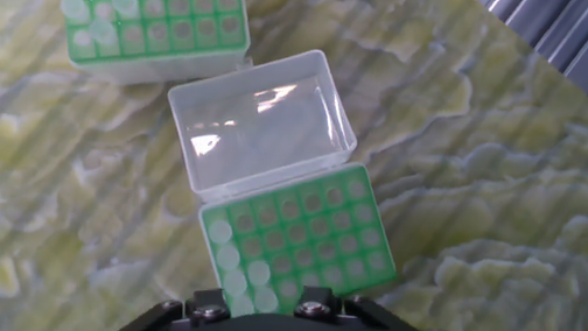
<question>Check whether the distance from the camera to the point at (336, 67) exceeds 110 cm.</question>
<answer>no</answer>
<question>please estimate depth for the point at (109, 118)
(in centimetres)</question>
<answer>roughly 48.3 cm</answer>
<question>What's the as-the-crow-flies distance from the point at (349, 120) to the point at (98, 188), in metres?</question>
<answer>roughly 0.245 m</answer>
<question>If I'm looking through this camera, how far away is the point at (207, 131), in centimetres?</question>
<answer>roughly 48.8 cm</answer>
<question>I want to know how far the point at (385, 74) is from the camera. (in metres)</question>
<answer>roughly 0.514 m</answer>
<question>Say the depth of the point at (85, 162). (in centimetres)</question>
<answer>roughly 48.2 cm</answer>
